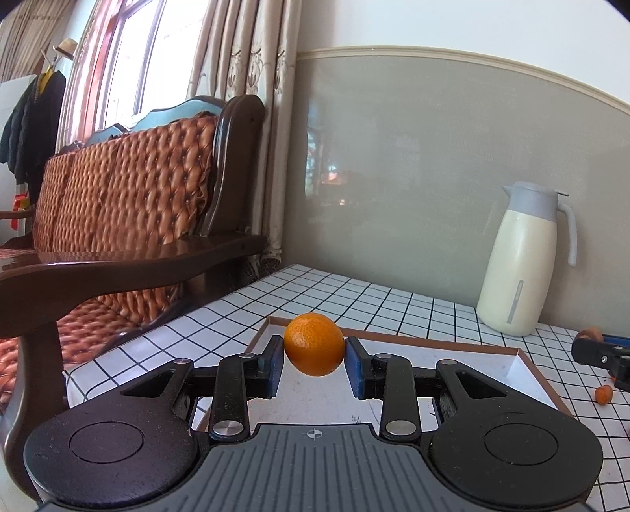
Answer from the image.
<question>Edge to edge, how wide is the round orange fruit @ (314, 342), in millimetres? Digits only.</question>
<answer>28</answer>
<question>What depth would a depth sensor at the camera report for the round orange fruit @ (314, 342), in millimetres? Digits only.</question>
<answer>133</answer>
